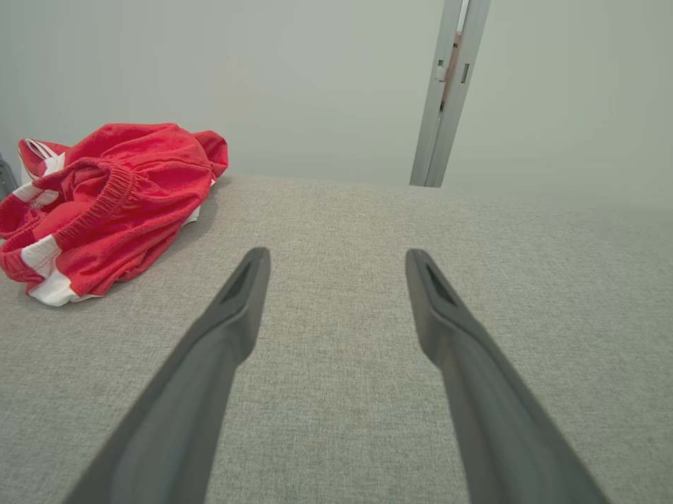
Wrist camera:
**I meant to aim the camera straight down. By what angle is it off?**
About 52 degrees.

